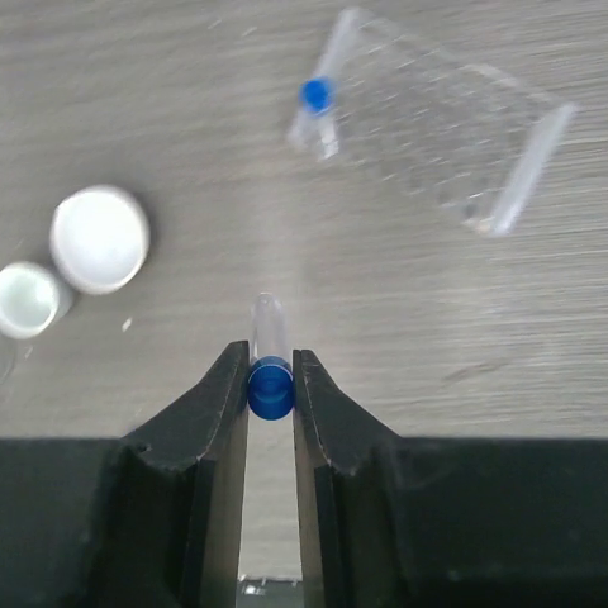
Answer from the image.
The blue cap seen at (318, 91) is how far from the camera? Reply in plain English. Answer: It's about 22.4 centimetres away.
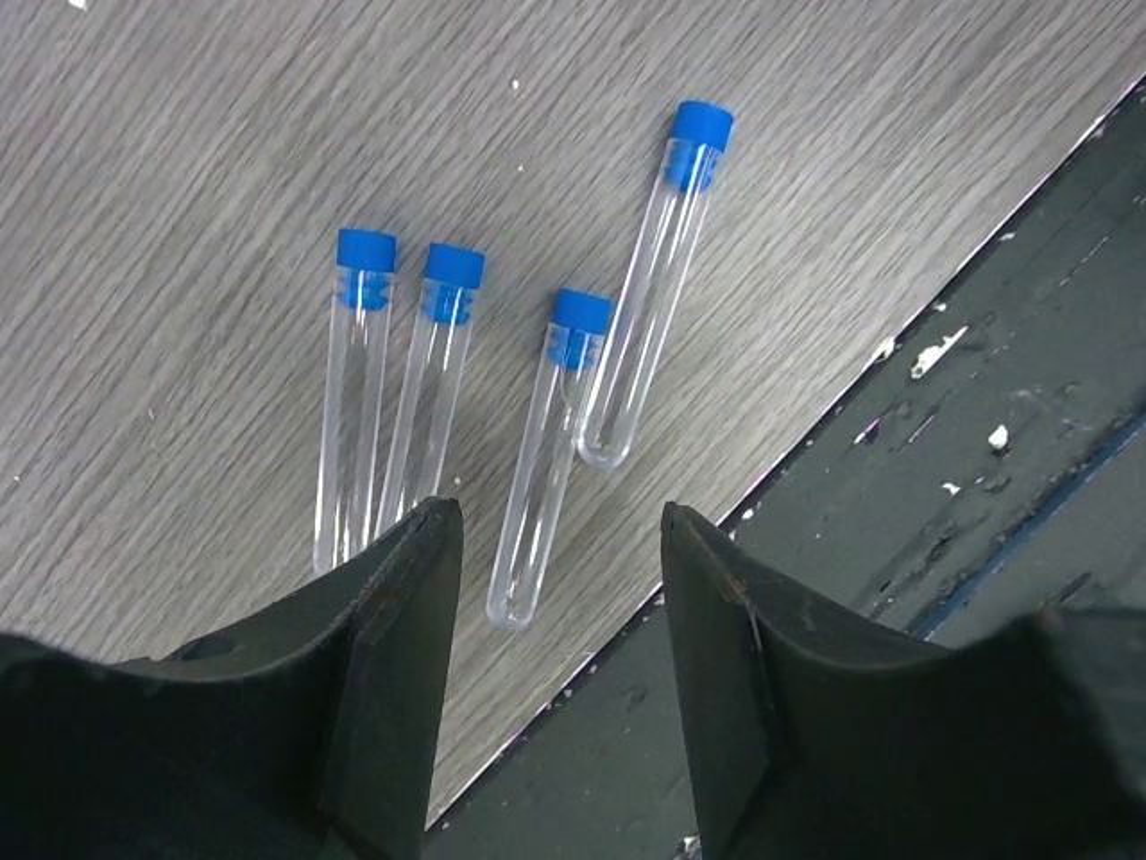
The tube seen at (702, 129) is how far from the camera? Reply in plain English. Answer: It's about 15.0 centimetres away.
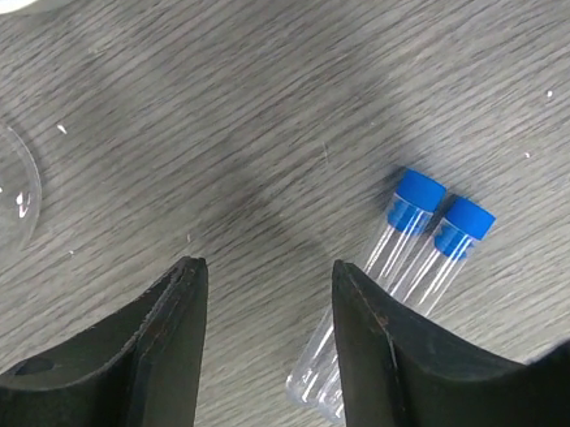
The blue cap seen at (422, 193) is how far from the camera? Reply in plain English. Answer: It's about 14.5 centimetres away.
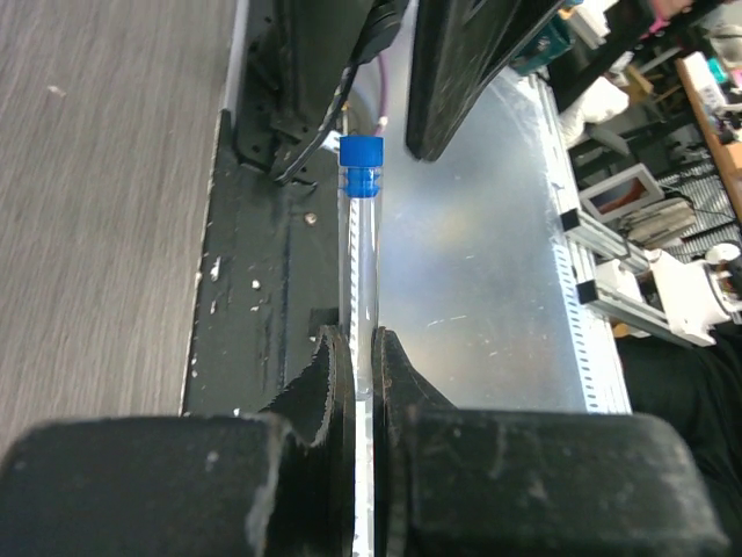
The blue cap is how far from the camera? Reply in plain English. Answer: It's about 12.6 centimetres away.
